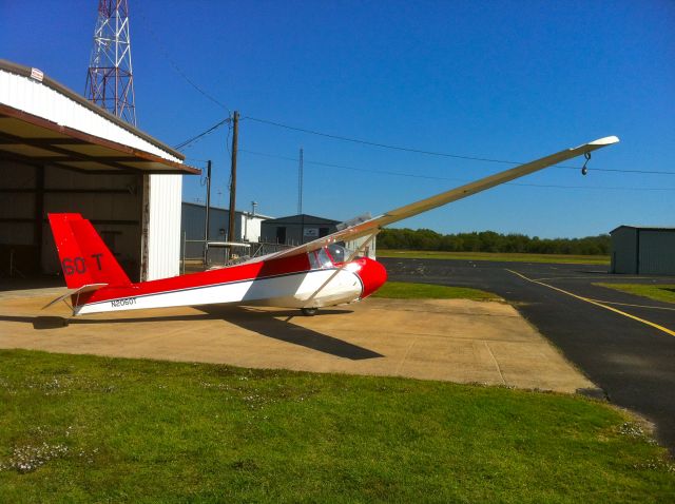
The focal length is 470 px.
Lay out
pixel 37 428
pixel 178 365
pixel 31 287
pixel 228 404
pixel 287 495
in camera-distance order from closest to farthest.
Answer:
pixel 287 495 → pixel 37 428 → pixel 228 404 → pixel 178 365 → pixel 31 287

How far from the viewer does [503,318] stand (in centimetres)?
1322

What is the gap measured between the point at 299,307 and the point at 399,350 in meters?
4.13

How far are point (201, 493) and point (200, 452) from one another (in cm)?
71

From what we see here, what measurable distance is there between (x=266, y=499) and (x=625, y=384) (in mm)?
6028

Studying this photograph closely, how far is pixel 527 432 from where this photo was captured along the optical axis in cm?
477

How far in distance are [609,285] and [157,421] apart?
1168 inches

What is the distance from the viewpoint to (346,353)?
27.3ft

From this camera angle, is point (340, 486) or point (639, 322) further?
point (639, 322)

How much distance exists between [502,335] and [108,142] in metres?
12.2

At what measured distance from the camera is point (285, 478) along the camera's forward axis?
145 inches

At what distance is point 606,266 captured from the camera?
212 ft

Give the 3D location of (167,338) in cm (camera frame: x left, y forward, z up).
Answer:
(333, 924, -170)

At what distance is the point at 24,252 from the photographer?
844 inches

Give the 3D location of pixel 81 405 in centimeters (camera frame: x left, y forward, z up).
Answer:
(276, 510, -166)

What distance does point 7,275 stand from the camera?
2088 cm

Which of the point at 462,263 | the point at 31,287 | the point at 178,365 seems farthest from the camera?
the point at 462,263

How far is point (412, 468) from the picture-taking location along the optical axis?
3.89m

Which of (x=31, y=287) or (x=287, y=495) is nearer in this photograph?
(x=287, y=495)

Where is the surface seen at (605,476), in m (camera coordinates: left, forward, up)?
(-2.22, 3.91, -1.85)

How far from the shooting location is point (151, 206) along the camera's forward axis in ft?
61.5

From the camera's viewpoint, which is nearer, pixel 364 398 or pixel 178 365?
pixel 364 398

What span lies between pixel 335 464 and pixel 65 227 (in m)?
8.11
